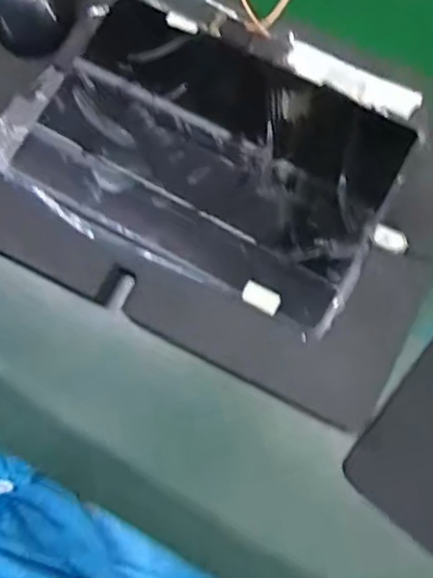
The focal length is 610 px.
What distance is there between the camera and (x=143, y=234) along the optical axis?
42.7 cm

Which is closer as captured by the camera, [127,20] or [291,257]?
[291,257]

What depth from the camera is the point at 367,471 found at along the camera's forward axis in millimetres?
450

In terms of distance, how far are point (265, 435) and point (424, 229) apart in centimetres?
19.6

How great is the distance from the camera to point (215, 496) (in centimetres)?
47.1

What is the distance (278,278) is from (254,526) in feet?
0.614

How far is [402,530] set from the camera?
1.407 ft

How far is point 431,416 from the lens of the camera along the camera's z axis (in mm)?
448

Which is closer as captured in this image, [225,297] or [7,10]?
[225,297]

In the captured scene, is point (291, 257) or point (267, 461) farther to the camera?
point (267, 461)

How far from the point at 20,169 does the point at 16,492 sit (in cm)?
23.8

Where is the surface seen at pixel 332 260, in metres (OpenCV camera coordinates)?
(0.078, -0.019, 0.408)

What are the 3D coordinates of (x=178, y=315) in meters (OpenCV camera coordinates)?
(-0.026, 0.018, 0.420)

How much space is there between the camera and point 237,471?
1.561 ft

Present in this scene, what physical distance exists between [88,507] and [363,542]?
9.50 inches

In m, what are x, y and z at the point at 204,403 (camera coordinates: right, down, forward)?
(-0.010, 0.090, 0.489)

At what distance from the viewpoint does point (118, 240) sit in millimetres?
431

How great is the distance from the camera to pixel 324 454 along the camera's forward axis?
1.529 feet

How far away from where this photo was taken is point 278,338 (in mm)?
416

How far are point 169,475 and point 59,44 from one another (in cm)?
34.0

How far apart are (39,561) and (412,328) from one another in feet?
0.974
